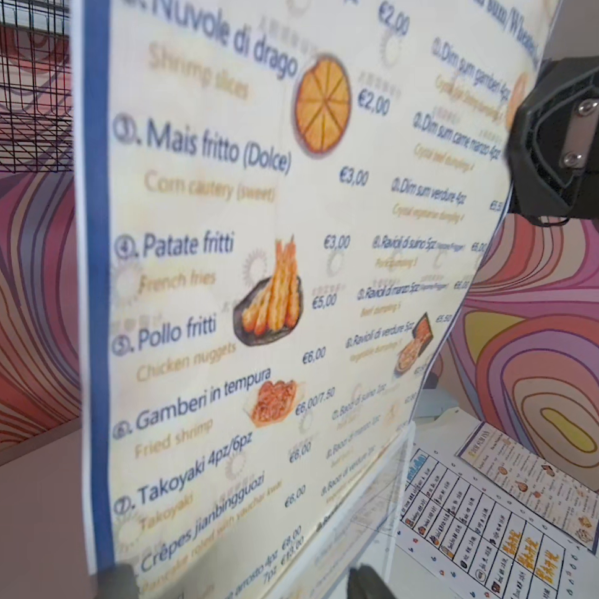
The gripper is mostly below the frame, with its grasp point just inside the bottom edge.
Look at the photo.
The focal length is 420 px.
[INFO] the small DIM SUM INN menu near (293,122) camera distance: 94 mm
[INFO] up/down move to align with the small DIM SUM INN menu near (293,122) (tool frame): Up: 89 mm
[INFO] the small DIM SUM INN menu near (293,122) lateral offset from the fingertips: Right: 12 mm
